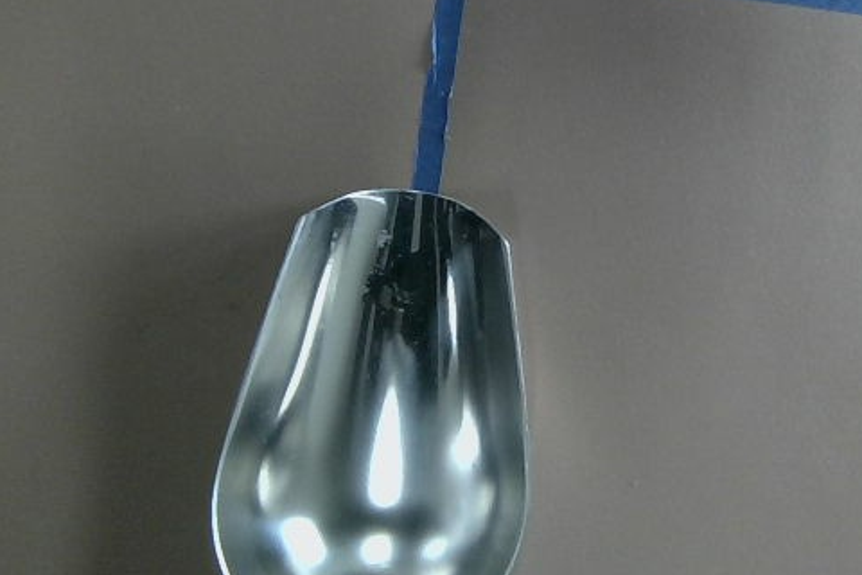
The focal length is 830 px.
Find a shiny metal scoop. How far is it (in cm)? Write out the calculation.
Position in the image: (369, 507)
Opposite edges: (234, 418), (523, 418)
Size in the image = 523 - 234 = 289 px
True size ≈ 9.4 cm
Distance = focal length × true size / size in the image = 830 × 9.4 / 289 = 27.0 cm
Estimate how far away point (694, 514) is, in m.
0.307
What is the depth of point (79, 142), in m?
0.290
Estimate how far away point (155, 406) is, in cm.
29.4
